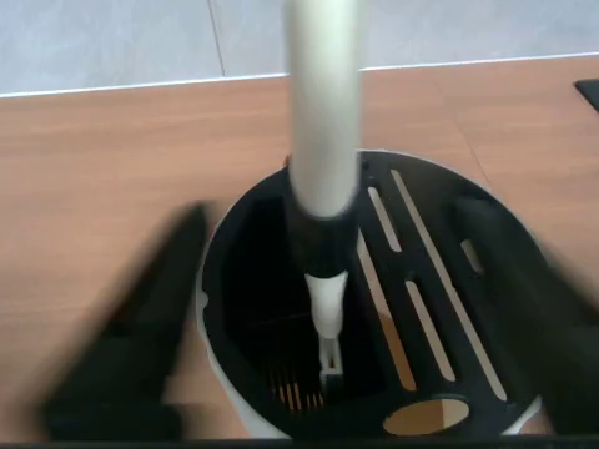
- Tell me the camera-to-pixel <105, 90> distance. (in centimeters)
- ~59.9 centimeters
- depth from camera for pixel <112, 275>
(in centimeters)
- ~38.9 centimeters
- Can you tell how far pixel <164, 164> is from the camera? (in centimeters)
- ~49.3 centimeters
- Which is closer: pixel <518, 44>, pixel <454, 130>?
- pixel <454, 130>
